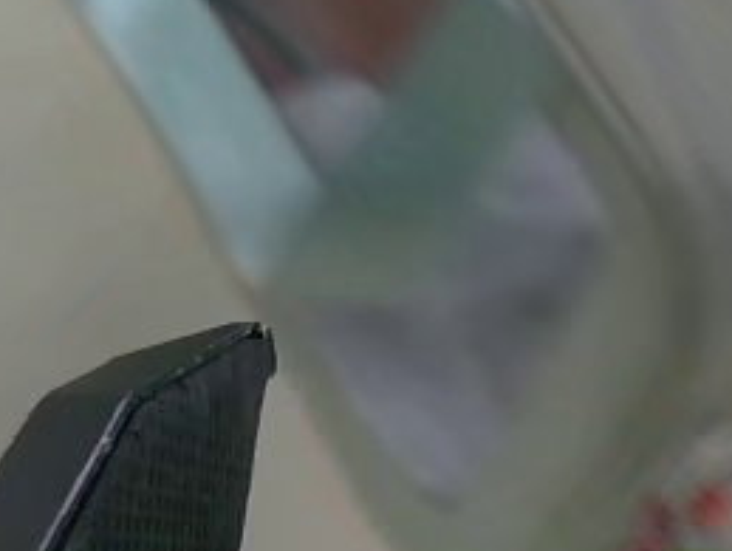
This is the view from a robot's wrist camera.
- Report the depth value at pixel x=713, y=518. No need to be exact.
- Estimated at 0.26 m.
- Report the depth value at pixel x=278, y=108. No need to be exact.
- Estimated at 0.24 m.
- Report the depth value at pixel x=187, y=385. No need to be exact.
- Estimated at 0.09 m.
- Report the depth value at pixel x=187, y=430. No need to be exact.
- Estimated at 0.08 m.
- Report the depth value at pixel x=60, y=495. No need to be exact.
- Estimated at 0.07 m.
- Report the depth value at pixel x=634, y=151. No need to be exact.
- Estimated at 0.14 m.
